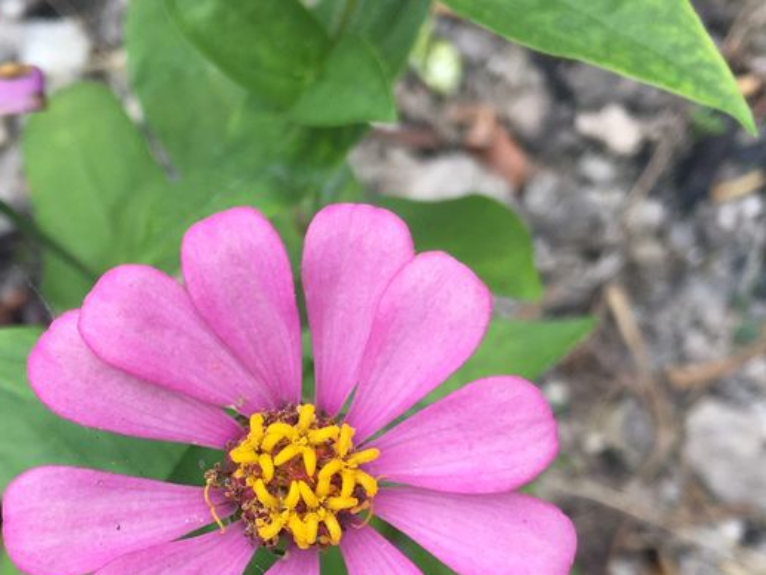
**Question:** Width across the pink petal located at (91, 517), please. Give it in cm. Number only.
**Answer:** 1.0

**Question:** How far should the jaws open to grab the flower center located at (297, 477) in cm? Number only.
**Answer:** 1.8

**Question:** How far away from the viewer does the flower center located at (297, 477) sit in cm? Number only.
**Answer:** 16.7

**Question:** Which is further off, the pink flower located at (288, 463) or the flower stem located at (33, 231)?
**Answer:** flower stem

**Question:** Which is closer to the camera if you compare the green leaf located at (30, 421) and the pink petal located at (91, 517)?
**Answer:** pink petal

